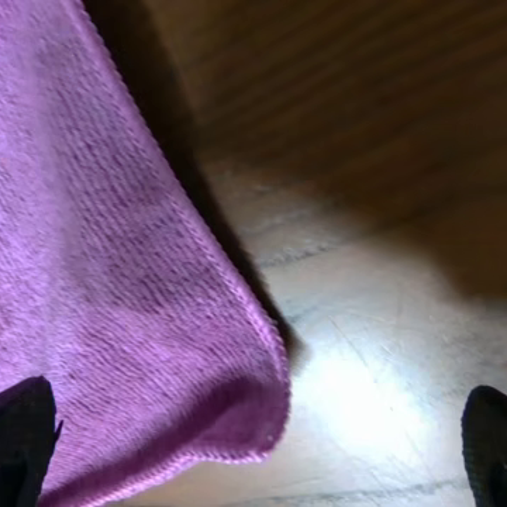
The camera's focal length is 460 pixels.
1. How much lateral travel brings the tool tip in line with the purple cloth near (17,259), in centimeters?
Left: 7.5 centimeters
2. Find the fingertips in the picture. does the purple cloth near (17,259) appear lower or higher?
Higher
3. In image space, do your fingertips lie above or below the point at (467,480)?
Above
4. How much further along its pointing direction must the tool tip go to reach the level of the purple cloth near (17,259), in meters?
Approx. 0.057 meters
